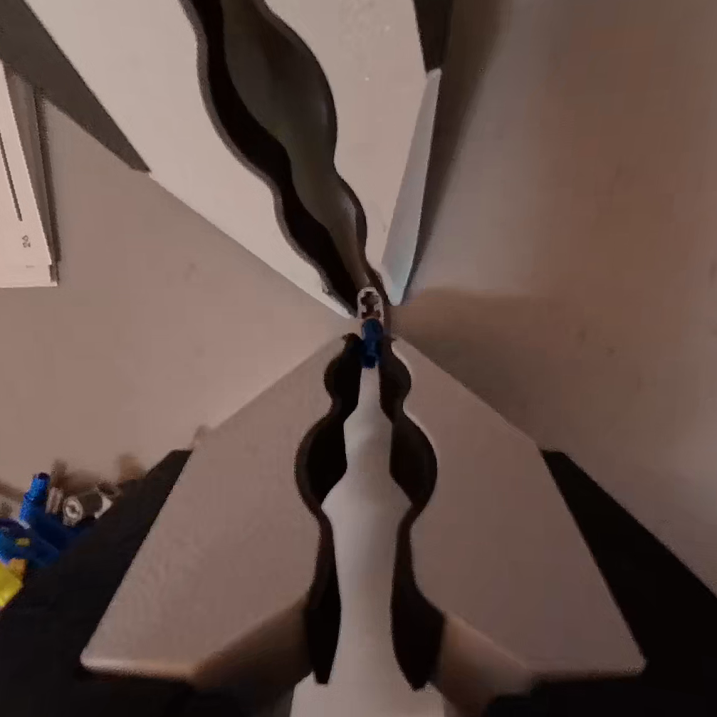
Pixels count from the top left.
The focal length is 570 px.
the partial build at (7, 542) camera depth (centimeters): 16.3
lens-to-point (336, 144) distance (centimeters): 12.1
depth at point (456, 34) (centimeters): 15.8
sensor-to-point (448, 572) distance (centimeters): 7.3
